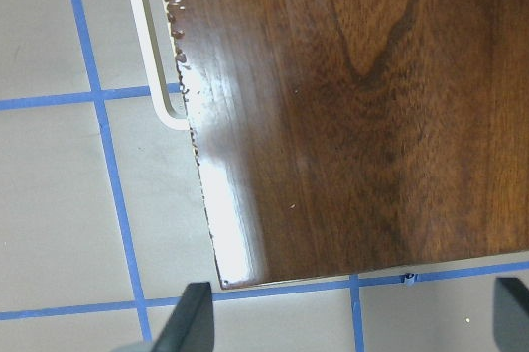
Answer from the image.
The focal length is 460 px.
(1) To center the handle on the gripper's axis, what sideways and vertical motion is required, in cm? Count right and down as positive.
Solution: [-10.9, -4.5]
